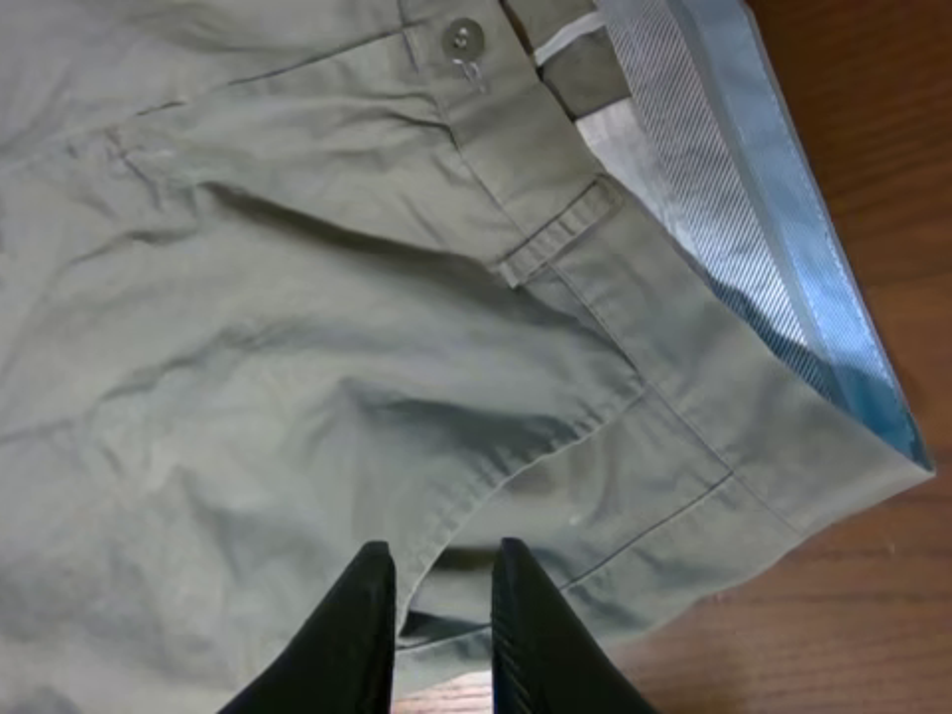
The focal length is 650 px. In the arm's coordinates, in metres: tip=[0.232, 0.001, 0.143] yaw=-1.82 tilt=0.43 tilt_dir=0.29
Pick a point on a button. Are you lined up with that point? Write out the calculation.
Button: pixel (465, 36)
Where the gripper would land: (536, 428)
Error right in the image ≈ -0.028 m
Error up in the image ≈ 0.141 m
Image right, in the arm's axes = (cos(yaw), sin(yaw)) = (cos(-1.82), sin(-1.82)) = (-0.247, -0.969)
Image up, in the arm's axes = (-sin(yaw), cos(yaw)) = (0.969, -0.247)
Move = error right · image right + error up · image up = -0.028 · (-0.247, -0.969) + 0.141 · (0.969, -0.247) = (0.144, -0.008) m
New position = tip + move = (0.232, 0.001) + (0.144, -0.008) = (0.376, -0.007) m
Distance to move = √(0.144² + (-0.008)²) = 0.144 m
Lined up (within 0.02 m)? 0.144 ≥ 0.02, so no
